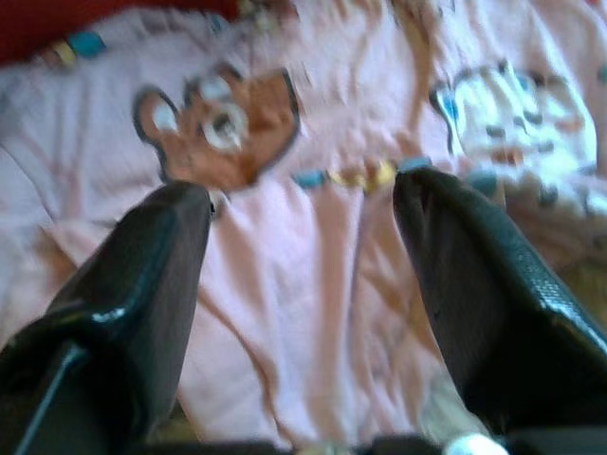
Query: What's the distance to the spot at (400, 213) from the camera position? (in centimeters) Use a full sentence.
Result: The estimated depth of the spot at (400, 213) from the camera is 10.1 cm.
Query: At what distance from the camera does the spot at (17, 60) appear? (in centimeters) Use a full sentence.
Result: The image puts the spot at (17, 60) at a depth of 41.6 cm.
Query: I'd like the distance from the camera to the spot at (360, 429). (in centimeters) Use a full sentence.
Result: In this image, the depth of the spot at (360, 429) is roughly 26.2 cm.
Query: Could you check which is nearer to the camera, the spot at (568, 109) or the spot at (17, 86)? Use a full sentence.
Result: Out of the spot at (568, 109) and the spot at (17, 86), closest to the camera is the spot at (17, 86).
